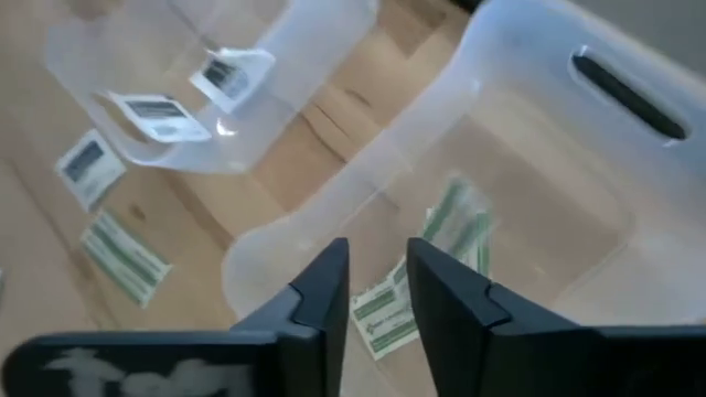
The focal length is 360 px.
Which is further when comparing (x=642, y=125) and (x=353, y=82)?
(x=353, y=82)

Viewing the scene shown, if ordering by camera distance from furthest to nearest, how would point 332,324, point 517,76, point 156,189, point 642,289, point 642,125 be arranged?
point 156,189 > point 517,76 > point 642,289 > point 642,125 > point 332,324

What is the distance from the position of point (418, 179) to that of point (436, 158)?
0.057 ft

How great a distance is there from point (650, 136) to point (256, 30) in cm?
27.3

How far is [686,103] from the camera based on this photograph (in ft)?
0.44

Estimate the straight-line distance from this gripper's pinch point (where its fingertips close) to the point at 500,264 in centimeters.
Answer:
12.9

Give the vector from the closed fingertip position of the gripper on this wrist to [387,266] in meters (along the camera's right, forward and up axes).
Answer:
(0.013, 0.119, -0.026)

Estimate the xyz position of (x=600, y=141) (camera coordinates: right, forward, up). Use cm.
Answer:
(14.4, 20.4, 3.1)

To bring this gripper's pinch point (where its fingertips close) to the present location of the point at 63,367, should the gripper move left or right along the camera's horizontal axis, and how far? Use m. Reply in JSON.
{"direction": "left", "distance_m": 0.037}

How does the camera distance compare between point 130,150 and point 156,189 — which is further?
point 156,189

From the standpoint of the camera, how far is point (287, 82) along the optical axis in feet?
0.88

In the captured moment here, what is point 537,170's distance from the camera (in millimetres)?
212

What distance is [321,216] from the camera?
0.25 metres

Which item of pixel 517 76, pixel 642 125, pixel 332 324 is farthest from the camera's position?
pixel 517 76

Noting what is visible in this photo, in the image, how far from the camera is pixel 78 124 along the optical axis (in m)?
0.32

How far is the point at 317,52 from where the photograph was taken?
0.27 meters

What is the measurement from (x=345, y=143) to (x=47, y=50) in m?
0.32

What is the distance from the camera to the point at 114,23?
1.073 ft

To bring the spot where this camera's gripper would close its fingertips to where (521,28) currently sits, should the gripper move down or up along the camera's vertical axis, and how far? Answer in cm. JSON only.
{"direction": "up", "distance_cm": 9.5}

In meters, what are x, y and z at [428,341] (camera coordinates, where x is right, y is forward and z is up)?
(0.019, 0.089, -0.036)

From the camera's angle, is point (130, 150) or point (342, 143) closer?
point (130, 150)

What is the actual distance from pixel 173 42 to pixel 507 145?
280 mm

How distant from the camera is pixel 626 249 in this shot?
19.4 centimetres

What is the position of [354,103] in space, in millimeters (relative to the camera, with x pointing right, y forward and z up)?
(3, 252, 65)

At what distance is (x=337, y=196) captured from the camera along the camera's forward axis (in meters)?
0.24

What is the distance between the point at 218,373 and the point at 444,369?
0.201ft

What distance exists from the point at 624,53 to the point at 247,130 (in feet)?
0.73
